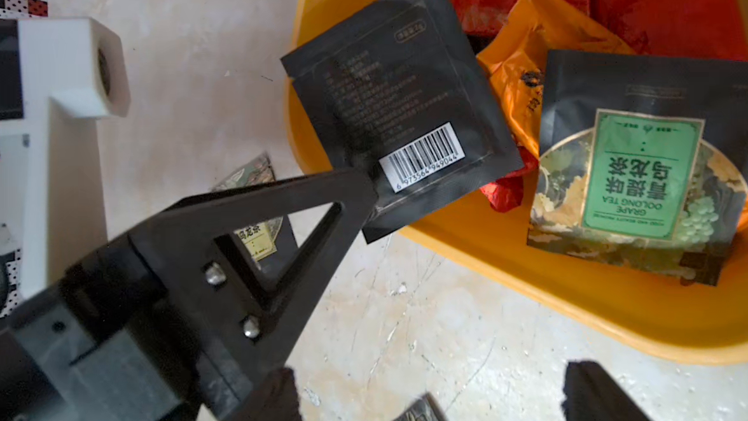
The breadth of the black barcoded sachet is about 8.0 centimeters.
